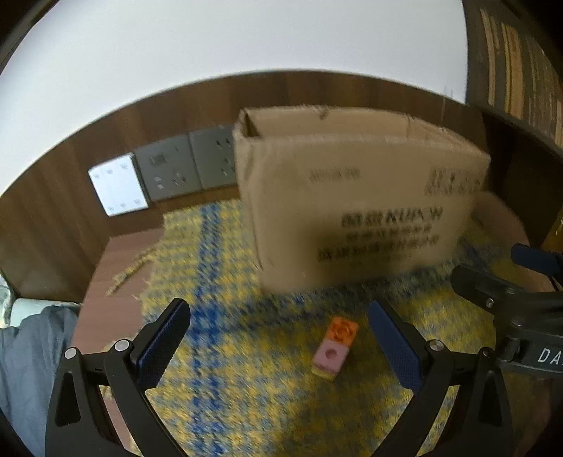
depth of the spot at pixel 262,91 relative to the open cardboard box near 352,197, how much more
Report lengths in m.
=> That's about 0.082 m.
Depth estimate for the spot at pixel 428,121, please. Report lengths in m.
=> About 0.261 m from the camera.
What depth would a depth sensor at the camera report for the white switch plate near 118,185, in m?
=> The camera is 0.248 m from the white switch plate near 118,185.
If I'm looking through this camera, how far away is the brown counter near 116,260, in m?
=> It's roughly 0.273 m from the lens.
